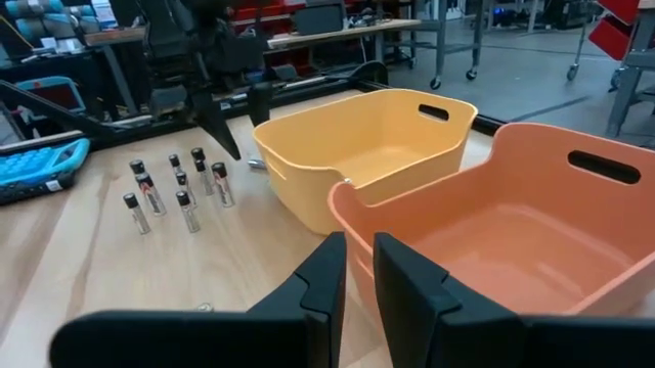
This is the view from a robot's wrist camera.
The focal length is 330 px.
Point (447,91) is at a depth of 3.431 meters.
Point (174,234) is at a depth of 0.330 meters.
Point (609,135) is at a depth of 2.188 meters.
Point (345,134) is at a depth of 0.404 meters.
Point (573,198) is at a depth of 0.258 meters.
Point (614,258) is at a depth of 0.233 meters.
